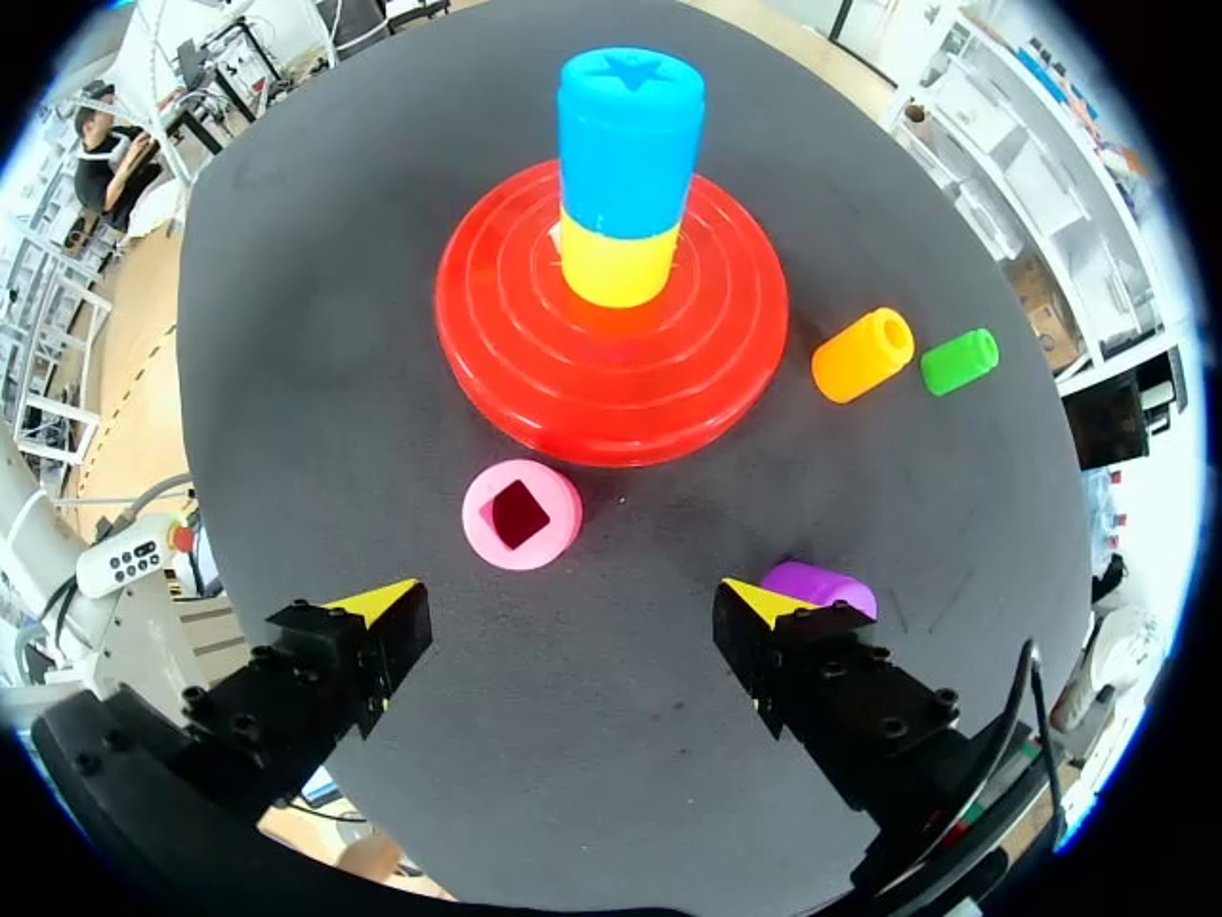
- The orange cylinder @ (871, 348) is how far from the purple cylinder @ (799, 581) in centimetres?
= 10.1
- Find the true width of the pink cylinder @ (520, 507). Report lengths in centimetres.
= 3.5
